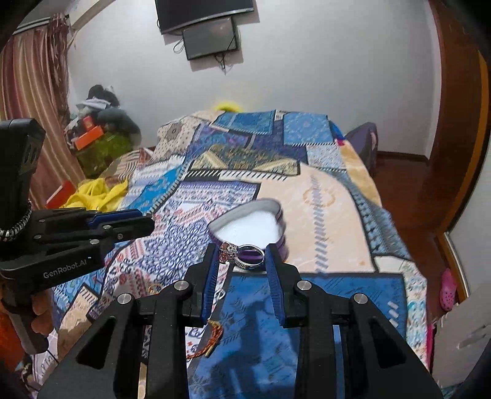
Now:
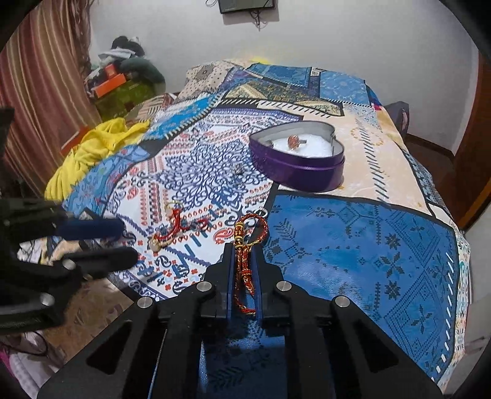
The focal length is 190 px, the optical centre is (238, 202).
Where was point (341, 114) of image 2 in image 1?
[298, 172]
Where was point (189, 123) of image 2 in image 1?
[160, 202]
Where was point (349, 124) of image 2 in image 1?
[305, 183]
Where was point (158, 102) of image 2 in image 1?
[135, 157]
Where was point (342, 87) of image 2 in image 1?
[305, 129]
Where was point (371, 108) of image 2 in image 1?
[334, 145]
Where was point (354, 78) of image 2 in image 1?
[316, 115]
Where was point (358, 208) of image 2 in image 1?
hidden
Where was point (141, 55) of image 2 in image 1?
[116, 105]
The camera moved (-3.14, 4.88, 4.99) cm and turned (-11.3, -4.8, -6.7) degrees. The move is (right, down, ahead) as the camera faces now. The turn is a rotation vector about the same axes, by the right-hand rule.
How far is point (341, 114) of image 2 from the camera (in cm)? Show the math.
Match in image 1: (298, 172)
Lens distortion: too large to triangulate
Estimated depth ≈ 28.3 cm
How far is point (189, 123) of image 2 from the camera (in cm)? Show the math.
Match in image 1: (160, 202)
Lens distortion: too large to triangulate
Estimated depth ≈ 29.3 cm
